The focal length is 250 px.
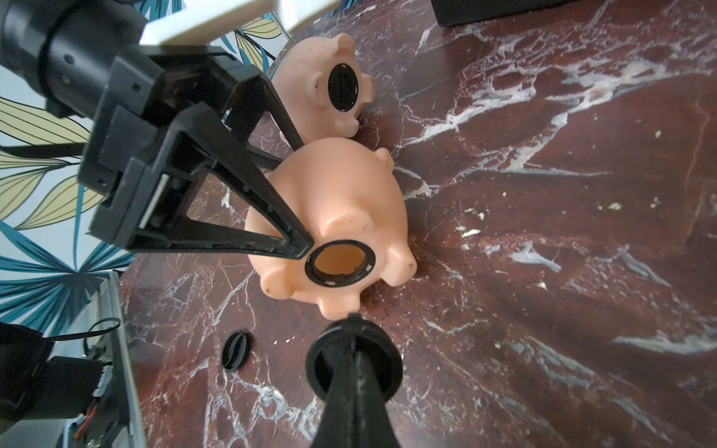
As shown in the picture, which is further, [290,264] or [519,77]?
[519,77]

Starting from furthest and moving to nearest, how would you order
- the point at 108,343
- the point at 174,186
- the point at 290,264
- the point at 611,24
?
the point at 108,343
the point at 611,24
the point at 290,264
the point at 174,186

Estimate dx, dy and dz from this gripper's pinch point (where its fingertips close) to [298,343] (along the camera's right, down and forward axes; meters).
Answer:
(-0.047, 0.049, 0.125)

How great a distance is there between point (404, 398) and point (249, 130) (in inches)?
8.27

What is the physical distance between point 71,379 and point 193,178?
41.0cm

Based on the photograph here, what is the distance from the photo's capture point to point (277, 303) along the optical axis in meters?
0.256

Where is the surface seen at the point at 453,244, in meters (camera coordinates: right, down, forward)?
(0.076, 0.016, 0.187)

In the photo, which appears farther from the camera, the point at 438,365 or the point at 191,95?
the point at 438,365

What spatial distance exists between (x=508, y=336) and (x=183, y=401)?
12.35 inches

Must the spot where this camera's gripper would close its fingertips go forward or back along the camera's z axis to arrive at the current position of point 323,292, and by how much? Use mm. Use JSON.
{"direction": "forward", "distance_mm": 74}

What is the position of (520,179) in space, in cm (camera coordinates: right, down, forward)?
(12.2, -2.8, 18.3)

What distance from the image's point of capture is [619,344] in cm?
12.2

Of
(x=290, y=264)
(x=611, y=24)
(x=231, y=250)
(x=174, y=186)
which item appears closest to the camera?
(x=174, y=186)

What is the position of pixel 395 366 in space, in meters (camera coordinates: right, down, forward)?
(0.016, 0.050, 0.092)

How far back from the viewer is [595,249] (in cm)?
14.3

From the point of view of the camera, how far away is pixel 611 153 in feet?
0.524

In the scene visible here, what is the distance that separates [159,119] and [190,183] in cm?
3.4

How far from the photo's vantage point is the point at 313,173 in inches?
6.13

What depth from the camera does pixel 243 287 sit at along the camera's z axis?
296 mm

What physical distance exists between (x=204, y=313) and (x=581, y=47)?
1.495ft

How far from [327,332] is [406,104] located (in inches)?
10.45

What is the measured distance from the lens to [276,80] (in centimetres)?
26.9

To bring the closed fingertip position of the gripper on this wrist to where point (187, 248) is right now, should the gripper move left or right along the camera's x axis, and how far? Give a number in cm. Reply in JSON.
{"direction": "left", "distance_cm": 7.8}

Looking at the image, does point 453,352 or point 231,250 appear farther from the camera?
point 453,352

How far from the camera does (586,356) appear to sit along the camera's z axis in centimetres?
12.6

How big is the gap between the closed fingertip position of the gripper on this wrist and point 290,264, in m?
0.071

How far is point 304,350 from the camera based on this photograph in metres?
0.214
